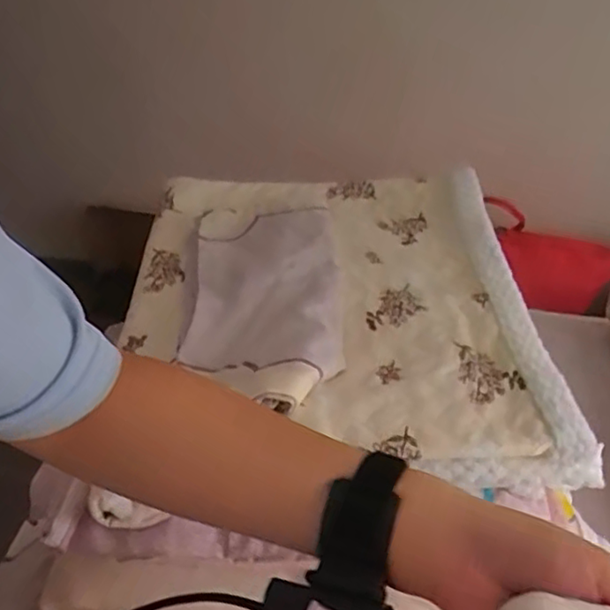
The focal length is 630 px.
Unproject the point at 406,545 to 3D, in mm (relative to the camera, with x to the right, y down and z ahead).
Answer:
(50, 119, 314)

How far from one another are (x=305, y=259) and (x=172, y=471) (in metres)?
0.406

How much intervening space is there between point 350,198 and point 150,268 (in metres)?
0.293

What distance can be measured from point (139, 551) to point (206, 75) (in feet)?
2.494

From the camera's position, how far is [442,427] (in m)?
0.530

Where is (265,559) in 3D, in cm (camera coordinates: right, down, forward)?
(-3.4, 21.7, 54.3)

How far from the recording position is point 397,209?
0.861m

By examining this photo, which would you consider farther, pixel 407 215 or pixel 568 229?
pixel 568 229

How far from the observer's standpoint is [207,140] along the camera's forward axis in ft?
3.812

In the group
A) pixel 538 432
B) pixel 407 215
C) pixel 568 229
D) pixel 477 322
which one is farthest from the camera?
pixel 568 229

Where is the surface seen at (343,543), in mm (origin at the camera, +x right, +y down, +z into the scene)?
(20, 120, 319)

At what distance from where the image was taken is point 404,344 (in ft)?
2.063

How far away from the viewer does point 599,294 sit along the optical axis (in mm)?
1665

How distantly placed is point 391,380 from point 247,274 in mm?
209

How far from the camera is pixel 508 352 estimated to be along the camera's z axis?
0.611 meters

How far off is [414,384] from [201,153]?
2.521 feet

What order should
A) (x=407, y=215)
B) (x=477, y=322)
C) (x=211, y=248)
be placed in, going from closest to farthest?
(x=477, y=322) → (x=211, y=248) → (x=407, y=215)

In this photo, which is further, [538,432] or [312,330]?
[312,330]

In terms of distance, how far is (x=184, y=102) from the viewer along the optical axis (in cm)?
112.0

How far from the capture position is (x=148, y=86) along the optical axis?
114.7 centimetres

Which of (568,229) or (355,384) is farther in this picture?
(568,229)

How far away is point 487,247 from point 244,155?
1.769ft

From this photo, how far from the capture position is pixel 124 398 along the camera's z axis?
1.158 ft
